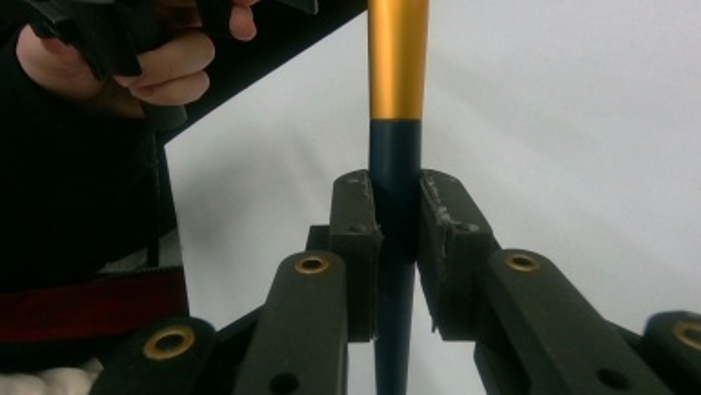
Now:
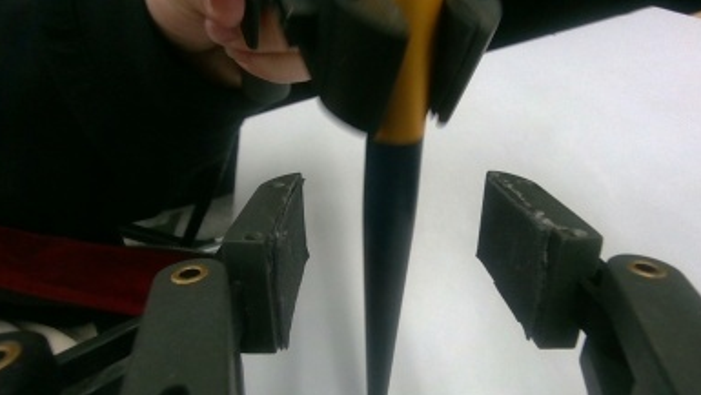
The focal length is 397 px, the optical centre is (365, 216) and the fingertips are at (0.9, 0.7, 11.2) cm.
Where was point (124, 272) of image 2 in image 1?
[98, 302]
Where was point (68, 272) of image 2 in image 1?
[49, 315]
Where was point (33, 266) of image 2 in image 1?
[17, 320]
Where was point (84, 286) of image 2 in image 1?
[67, 323]
